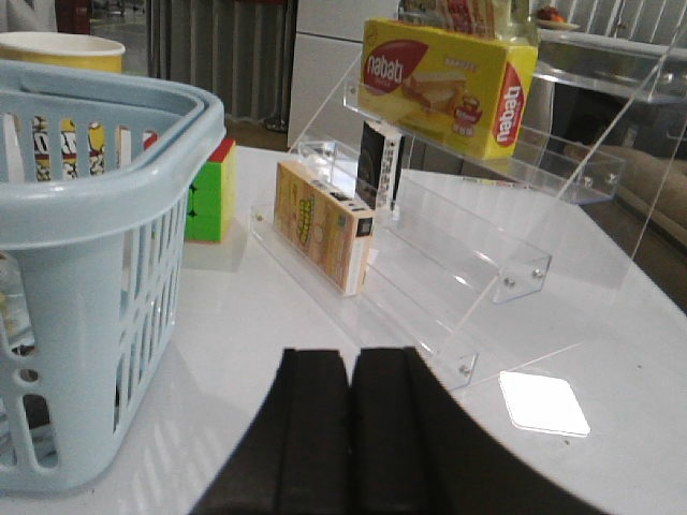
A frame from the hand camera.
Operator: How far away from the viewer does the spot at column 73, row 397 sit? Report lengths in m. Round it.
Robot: Depth: 0.25 meters.
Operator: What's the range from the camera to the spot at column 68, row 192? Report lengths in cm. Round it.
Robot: Approximately 19 centimeters.
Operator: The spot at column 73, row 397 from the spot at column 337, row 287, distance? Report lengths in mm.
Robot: That's roughly 282 millimeters.
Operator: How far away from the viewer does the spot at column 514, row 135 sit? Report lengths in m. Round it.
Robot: Its depth is about 0.45 meters.
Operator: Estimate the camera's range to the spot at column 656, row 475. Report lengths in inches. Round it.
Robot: The depth is 14 inches.
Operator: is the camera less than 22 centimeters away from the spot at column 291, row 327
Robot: no
